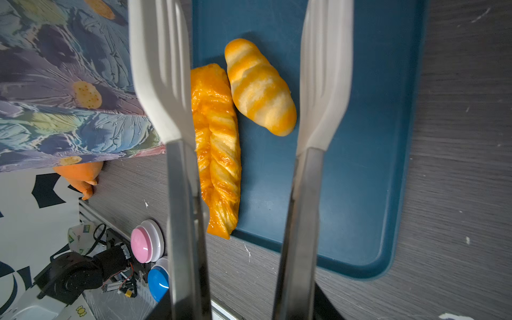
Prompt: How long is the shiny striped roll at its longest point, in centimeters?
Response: 12.9 cm

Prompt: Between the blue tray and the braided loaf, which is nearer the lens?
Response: The blue tray

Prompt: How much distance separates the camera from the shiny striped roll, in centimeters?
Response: 19.9 cm

